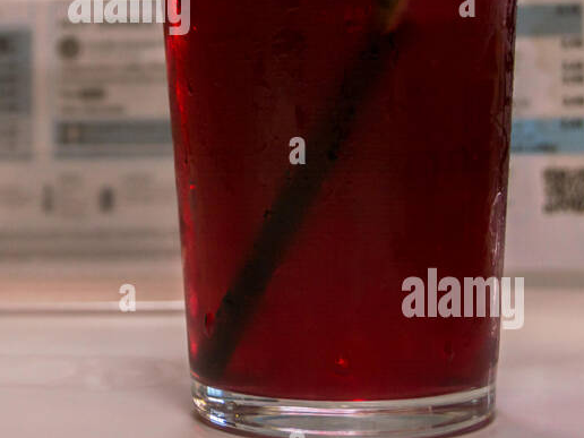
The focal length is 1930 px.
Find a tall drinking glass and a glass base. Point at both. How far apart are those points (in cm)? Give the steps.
Tall drinking glass: at (343, 53), depth ≈ 39.0 cm
Glass base: at (344, 417), depth ≈ 38.9 cm
Gap across the image ≈ 7.3 cm
Depth gap = 39.0 − 38.9 = 0.1 cm
Total distance = √(gap across the image² + depth gap²) = √(7.3² + 0.1²) = 7.3 cm
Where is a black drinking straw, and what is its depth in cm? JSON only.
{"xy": [389, 1], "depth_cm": 39.0}
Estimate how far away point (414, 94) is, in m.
0.393
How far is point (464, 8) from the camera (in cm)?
39.7
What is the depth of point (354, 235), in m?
0.389
